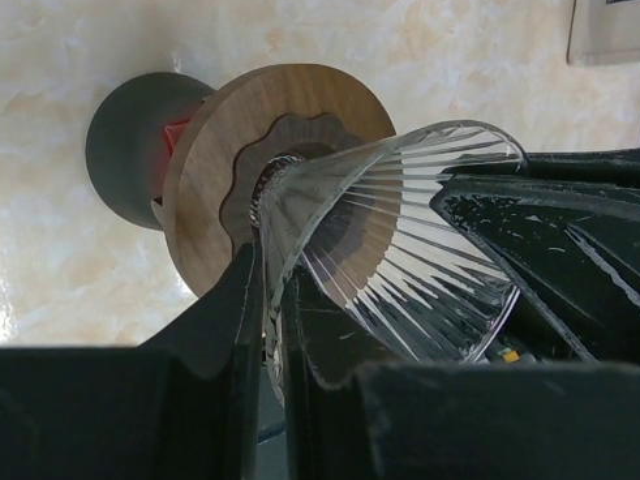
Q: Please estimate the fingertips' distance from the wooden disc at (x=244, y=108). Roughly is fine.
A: 0.05m
